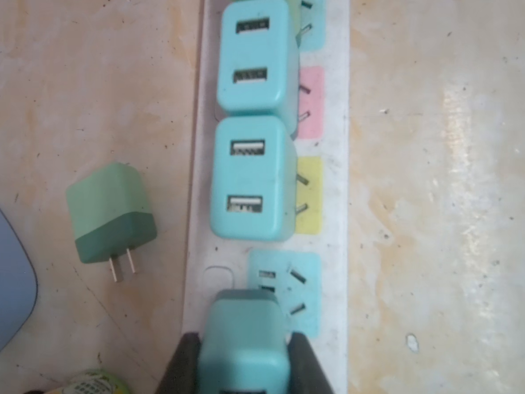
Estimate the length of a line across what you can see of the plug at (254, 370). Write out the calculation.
Real size ≈ 2.4 cm
Edges: (197, 370), (290, 370)
Apparent size = 290 − 197 = 93 px
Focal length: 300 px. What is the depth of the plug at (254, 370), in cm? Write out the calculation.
Distance from the camera = focal length × real size ÷ apparent size = 300 × 2.4 ÷ 93 = 7.7 cm
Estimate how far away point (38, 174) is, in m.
0.220
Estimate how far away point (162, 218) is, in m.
0.190
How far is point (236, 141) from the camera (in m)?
0.104
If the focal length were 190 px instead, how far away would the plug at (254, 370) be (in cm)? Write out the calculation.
Distance from the camera = focal length × real size ÷ apparent size = 190 × 2.4 ÷ 93 = 4.9 cm
